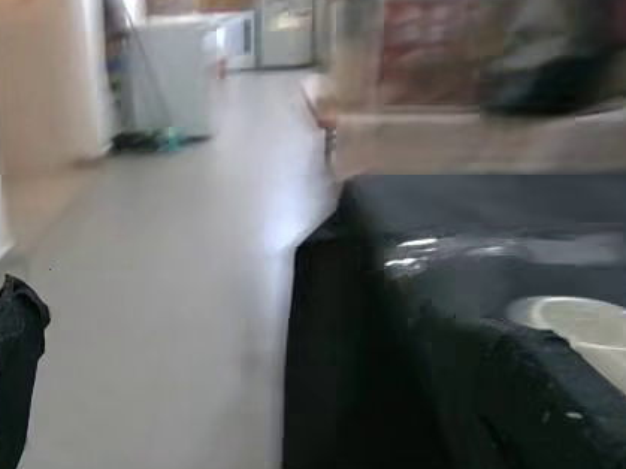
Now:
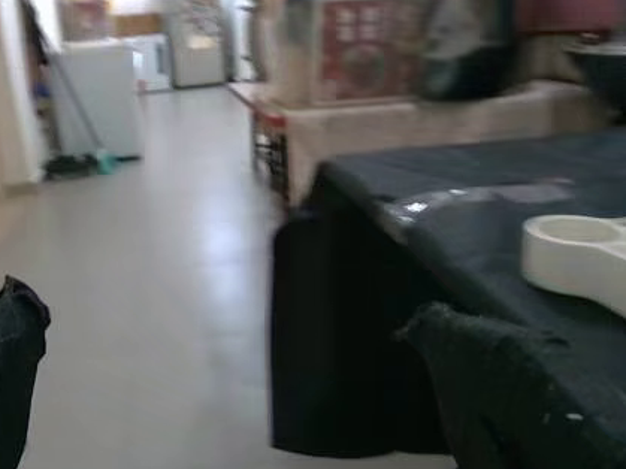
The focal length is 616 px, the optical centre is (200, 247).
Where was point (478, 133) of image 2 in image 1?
[551, 154]
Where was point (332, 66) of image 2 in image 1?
[391, 68]
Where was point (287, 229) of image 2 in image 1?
[307, 246]
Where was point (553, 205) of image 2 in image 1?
[585, 269]
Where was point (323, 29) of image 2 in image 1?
[384, 27]
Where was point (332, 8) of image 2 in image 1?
[395, 4]
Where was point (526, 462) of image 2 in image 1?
on the gripper
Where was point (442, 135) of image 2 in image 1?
[508, 152]
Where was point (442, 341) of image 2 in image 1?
on the gripper
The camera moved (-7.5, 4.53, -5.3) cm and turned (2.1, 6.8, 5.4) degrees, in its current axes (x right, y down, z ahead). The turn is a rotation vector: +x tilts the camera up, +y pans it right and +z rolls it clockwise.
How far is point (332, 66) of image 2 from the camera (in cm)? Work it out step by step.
In image 1: (391, 68)
Lens distortion: small
With the camera's turn undone = (391, 68) rotated by (-2.1, -6.8, -5.4) degrees = (296, 84)
Shift in x = 296 − 332 = -36 px
Pixels from centre = 296 − 200 = 96 px
Depth = (focal length × move right − pixels from centre × move ahead) ÷ shift = (616 × (-7.5) − 96 × (-5.3)) ÷ (-36) = (-4620 − (-508.8)) ÷ (-36) = -4111.2 ÷ (-36) = 114.2 cm
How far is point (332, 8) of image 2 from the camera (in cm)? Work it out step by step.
In image 1: (395, 4)
Lens distortion: small
With the camera's turn undone = (395, 4) rotated by (-2.1, -6.8, -5.4) degrees = (294, 23)
Shift in x = 294 − 332 = -38 px
Pixels from centre = 294 − 200 = 94 px
Depth = (focal length × move right − pixels from centre × move ahead) ÷ shift = (616 × (-7.5) − 94 × (-5.3)) ÷ (-38) = (-4620 − (-498.2)) ÷ (-38) = -4121.8 ÷ (-38) = 108.5 cm
